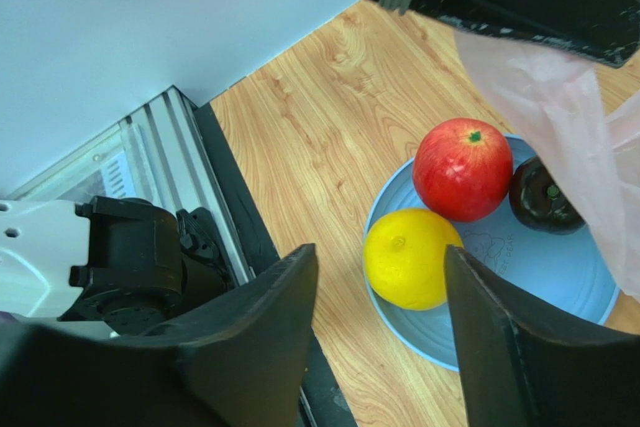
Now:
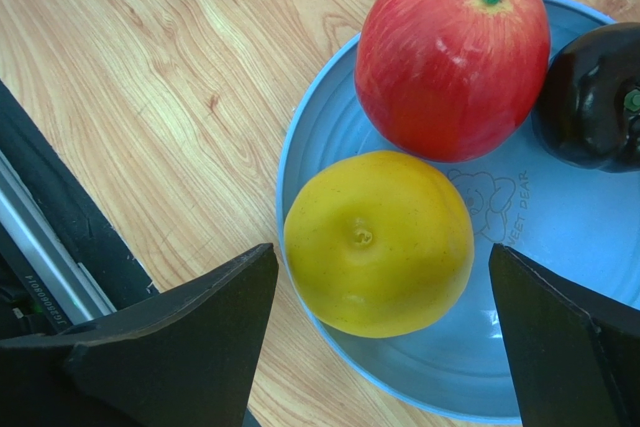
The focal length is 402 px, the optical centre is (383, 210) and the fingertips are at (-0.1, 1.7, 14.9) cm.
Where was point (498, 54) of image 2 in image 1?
[473, 163]
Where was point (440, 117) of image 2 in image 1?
[448, 193]
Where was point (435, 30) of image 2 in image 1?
[444, 151]
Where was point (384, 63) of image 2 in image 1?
[422, 166]
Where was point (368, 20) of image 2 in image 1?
[418, 146]
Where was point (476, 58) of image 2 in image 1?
[463, 165]
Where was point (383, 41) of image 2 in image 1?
[422, 156]
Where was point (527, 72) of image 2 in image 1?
[490, 173]
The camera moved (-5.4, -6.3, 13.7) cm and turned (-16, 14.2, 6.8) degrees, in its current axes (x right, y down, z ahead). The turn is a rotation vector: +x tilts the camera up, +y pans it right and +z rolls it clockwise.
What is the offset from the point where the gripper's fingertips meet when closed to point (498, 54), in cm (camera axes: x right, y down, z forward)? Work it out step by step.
Same point in image 1: (473, 163)
Lens distortion: small
Without the rotation = (473, 163) rotated by (16, -14.2, -6.8) degrees = (361, 39)
Shift in x = 361 - 498 = -137 px
Pixels from centre = 361 - 383 = -22 px
Depth = (focal length · move right - pixels from centre · move ahead) / shift = (402 · (-5.4) - (-22) · 13.7) / (-137) = (-2170.8 - (-301.4)) / (-137) = -1869.4 / (-137) = 13.6 cm
Right of the camera = (x - centre x) · depth / focal length = (498 - 383) · 13.6 / 402 = 3.9 cm
Down from the camera = (y - centre y) · depth / focal length = (54 - 210) · 13.6 / 402 = -5.3 cm
From the fingertips = (right, down, depth) - fingertips = (3.9, -5.3, 13.6) - (-0.1, 1.7, 14.9) = (4.0, -7.0, -1.3) cm
Would closing now pinch that exact spot? no
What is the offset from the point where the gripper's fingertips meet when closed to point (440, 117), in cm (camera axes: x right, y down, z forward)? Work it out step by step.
Same point in image 1: (448, 193)
Lens distortion: small
Without the rotation = (448, 193) rotated by (16, -14.2, -6.8) degrees = (339, 74)
Shift in x = 339 - 440 = -101 px
Pixels from centre = 339 - 383 = -44 px
Depth = (focal length · move right - pixels from centre · move ahead) / shift = (402 · (-5.4) - (-44) · 13.7) / (-101) = (-2170.8 - (-602.8)) / (-101) = -1568 / (-101) = 15.5 cm
Right of the camera = (x - centre x) · depth / focal length = (440 - 383) · 15.5 / 402 = 2.2 cm
Down from the camera = (y - centre y) · depth / focal length = (117 - 210) · 15.5 / 402 = -3.6 cm
From the fingertips = (right, down, depth) - fingertips = (2.2, -3.6, 15.5) - (-0.1, 1.7, 14.9) = (2.3, -5.3, 0.6) cm
Would closing now pinch that exact spot? no
